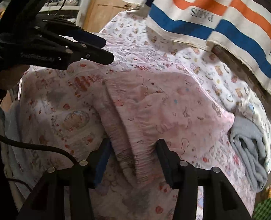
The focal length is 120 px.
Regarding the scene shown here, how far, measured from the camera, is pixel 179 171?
0.227 ft

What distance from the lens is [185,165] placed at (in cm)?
7.0

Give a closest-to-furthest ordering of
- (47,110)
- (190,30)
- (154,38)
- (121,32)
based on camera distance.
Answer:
(47,110) → (190,30) → (154,38) → (121,32)

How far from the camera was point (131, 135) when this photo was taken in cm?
11.4

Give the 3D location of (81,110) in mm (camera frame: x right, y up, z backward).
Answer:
(-72, 0, -143)

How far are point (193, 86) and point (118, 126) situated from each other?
26.3 cm

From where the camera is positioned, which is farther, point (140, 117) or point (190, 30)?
point (190, 30)

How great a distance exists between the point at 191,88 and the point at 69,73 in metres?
0.288

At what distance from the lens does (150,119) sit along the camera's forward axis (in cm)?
13.5

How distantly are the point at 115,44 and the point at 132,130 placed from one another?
0.381 m

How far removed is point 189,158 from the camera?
0.131 metres

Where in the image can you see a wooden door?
(111, 4)

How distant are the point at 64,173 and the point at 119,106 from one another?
9.0cm

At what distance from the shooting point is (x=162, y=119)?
0.475ft

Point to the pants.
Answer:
(161, 107)

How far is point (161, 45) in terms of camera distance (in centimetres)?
47.9

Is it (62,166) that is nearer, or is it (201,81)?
(62,166)

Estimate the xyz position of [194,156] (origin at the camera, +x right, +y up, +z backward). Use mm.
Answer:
(83, -65, -138)

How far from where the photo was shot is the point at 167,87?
207 mm
